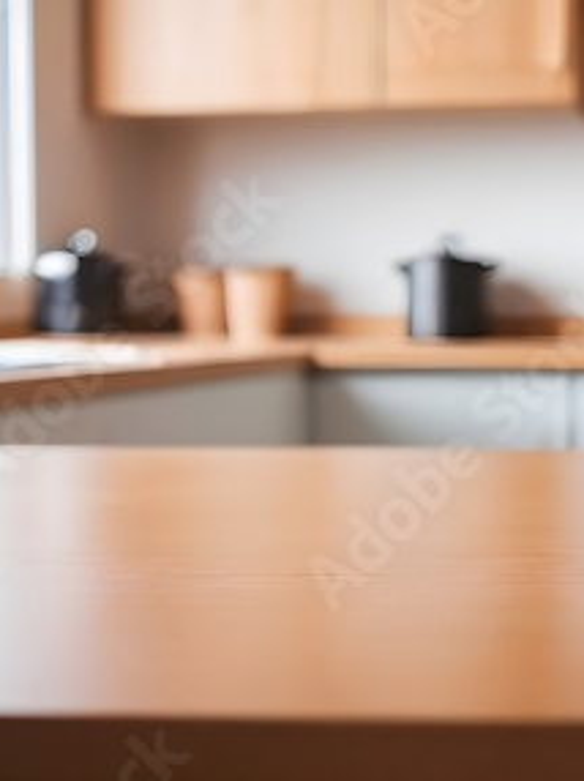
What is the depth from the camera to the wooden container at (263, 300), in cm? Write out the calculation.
Opposite edges: (258, 267), (258, 341)
Real size parallel to the image plane ≈ 14.4 cm
Size in pixels = 341 − 267 = 74 px
Focal length ≈ 1620 px
Distance = focal length × real size / size in pixels = 1620 × 14.4 / 74 = 315.2 cm
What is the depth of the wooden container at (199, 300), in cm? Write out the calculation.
Opposite edges: (199, 265), (199, 336)
Real size parallel to the image plane ≈ 14.0 cm
Size in pixels = 336 − 265 = 71 px
Distance = focal length × real size / size in pixels = 1620 × 14.0 / 71 = 319.4 cm
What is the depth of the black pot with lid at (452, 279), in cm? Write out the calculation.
Opposite edges: (448, 234), (448, 337)
Real size parallel to the image plane ≈ 19.3 cm
Size in pixels = 337 − 234 = 103 px
Distance = focal length × real size / size in pixels = 1620 × 19.3 / 103 = 303.6 cm
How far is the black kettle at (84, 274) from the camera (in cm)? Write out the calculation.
Opposite edges: (78, 229), (78, 332)
Real size parallel to the image plane ≈ 19.1 cm
Size in pixels = 332 − 229 = 103 px
Distance = focal length × real size / size in pixels = 1620 × 19.1 / 103 = 300.4 cm
